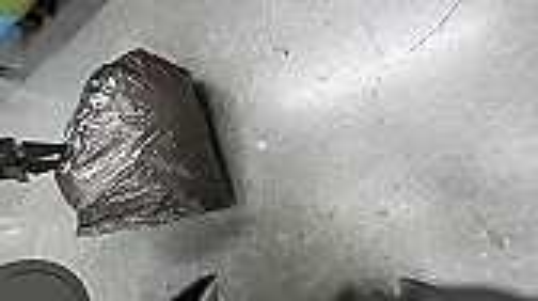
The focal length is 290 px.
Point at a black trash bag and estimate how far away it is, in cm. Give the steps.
Pixel: (142, 177)
Edges: (104, 68), (155, 222)
Size in the image = √((155 − 104)² + (222 − 68)²) = 162 px
Real size ≈ 27.6 cm
Depth = focal length × real size ÷ size in the image = 290 × 27.6 ÷ 162 = 49.4 cm
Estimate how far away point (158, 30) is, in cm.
73.9
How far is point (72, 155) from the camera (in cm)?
47.7
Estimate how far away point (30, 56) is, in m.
1.22
